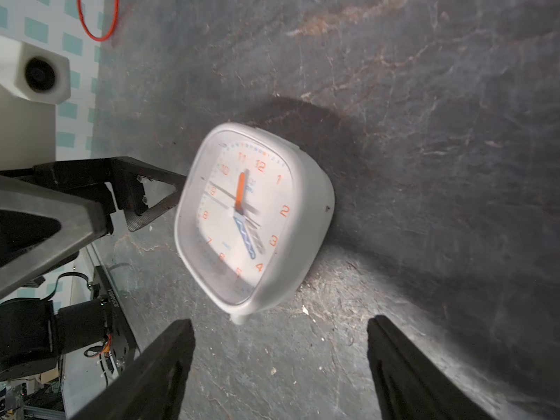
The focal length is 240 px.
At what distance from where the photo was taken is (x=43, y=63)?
0.157 m

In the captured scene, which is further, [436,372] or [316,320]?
[316,320]

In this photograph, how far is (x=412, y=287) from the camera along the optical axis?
4.53 inches

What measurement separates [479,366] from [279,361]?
115 mm

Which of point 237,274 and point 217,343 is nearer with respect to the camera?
point 237,274

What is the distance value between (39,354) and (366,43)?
1.541ft

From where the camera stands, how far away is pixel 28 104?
0.158 meters

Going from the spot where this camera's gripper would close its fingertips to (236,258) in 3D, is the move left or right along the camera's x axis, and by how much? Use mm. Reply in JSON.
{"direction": "left", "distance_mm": 25}

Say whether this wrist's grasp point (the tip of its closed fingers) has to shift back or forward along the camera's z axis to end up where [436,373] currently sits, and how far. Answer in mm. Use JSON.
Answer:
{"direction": "back", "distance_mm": 34}

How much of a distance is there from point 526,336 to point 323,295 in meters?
0.087

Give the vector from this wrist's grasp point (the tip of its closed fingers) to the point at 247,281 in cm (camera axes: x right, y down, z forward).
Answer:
(-1.8, -1.1, 3.5)

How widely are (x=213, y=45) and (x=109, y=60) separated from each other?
13.18 inches

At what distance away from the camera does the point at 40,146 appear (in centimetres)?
17.0

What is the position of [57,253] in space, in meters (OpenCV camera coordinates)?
(-0.116, 0.021, 0.122)

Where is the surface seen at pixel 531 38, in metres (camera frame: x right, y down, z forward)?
(0.095, -0.060, 0.087)

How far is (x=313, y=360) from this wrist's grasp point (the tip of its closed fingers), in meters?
0.071

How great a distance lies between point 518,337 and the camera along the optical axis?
0.092 m

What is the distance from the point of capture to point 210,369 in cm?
22.2

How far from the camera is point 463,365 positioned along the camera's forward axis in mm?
104

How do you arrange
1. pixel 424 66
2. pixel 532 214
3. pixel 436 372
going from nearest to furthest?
pixel 436 372
pixel 532 214
pixel 424 66

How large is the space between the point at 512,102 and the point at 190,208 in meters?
0.171

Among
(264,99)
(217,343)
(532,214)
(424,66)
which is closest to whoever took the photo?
(532,214)

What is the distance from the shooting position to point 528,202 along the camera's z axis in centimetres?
9.0

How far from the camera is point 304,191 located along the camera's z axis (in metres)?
0.111

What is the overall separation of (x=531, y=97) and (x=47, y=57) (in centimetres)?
27.1

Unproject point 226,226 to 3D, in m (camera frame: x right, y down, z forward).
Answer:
(-0.033, 0.009, 0.142)

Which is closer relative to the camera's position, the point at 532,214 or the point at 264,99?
the point at 532,214
